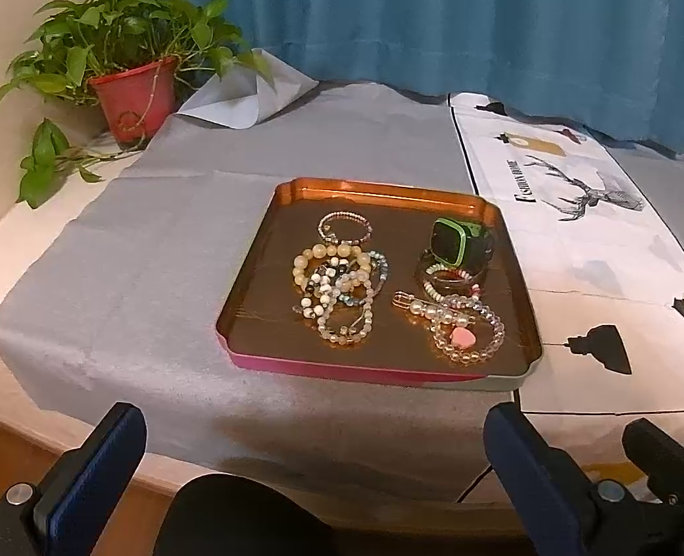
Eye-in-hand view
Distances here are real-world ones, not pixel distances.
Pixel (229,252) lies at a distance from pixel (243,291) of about 0.059 m.
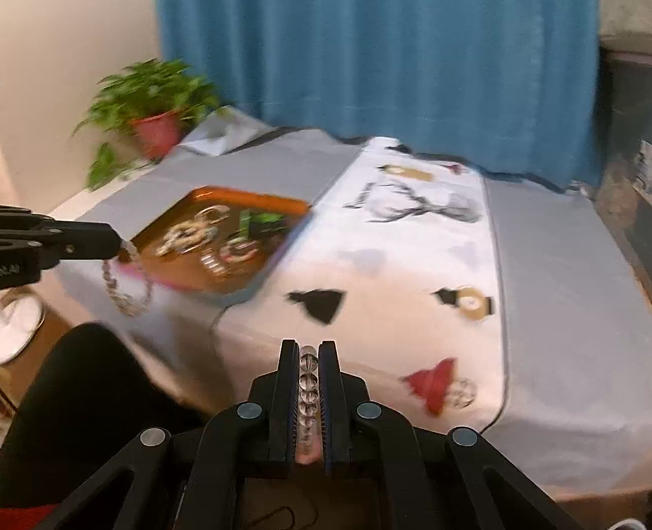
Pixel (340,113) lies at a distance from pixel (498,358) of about 0.697 m.
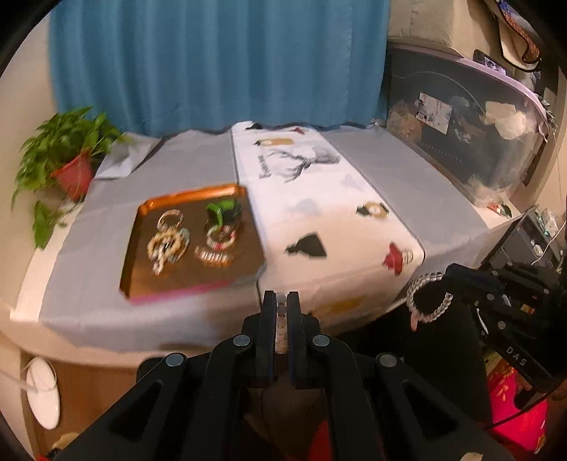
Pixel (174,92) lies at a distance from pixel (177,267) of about 0.635 m.
